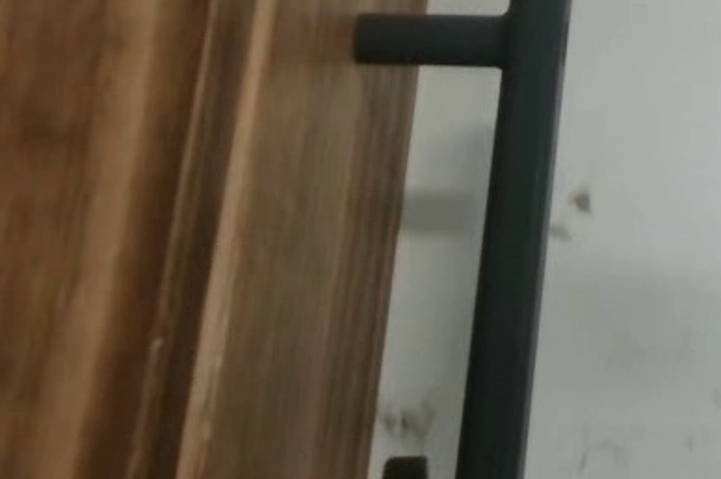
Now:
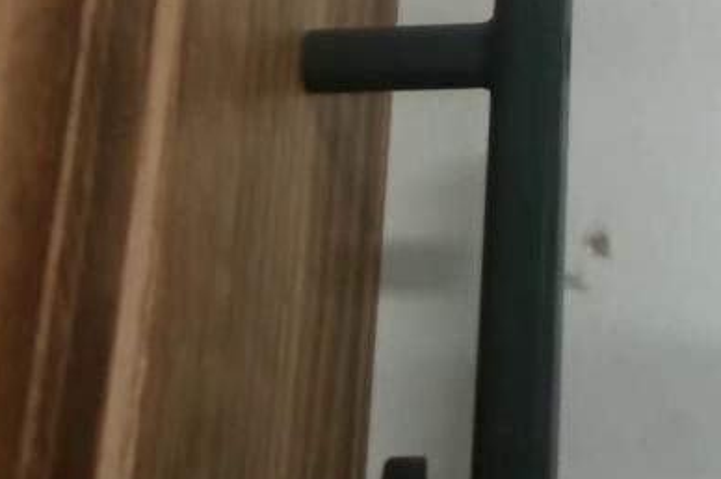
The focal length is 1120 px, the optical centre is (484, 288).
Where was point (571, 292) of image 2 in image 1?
[555, 241]
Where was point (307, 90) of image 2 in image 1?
[357, 61]
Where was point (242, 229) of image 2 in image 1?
[305, 165]
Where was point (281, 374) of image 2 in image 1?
[324, 282]
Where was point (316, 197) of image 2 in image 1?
[357, 146]
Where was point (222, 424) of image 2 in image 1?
[283, 311]
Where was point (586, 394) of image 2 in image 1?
[563, 323]
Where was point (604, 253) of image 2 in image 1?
[586, 209]
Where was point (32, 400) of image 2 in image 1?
[165, 271]
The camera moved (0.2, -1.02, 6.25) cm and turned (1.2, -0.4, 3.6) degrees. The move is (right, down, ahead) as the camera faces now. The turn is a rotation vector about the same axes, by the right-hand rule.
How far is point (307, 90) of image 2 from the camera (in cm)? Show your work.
In image 1: (357, 61)
Lens distortion: small
Corrected for the turn = (357, 61) rotated by (-1.2, 0.4, -3.6) degrees = (352, 94)
Disparity in x = 352 - 307 = 45 px
Pixels from centre = 352 - 484 = -132 px
Depth = (focal length * move right - pixels from centre * move ahead) / disparity = (1120 * 0.2 - (-132) * 6.25) / 45 = (224 - (-825)) / 45 = 1049 / 45 = 23.3 cm
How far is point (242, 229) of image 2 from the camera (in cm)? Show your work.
In image 1: (305, 165)
Lens distortion: small
Corrected for the turn = (305, 165) rotated by (-1.2, 0.4, -3.6) degrees = (307, 200)
Disparity in x = 307 - 242 = 65 px
Pixels from centre = 307 - 484 = -177 px
Depth = (focal length * move right - pixels from centre * move ahead) / disparity = (1120 * 0.2 - (-177) * 6.25) / 65 = (224 - (-1106.25)) / 65 = 1330.25 / 65 = 20.5 cm
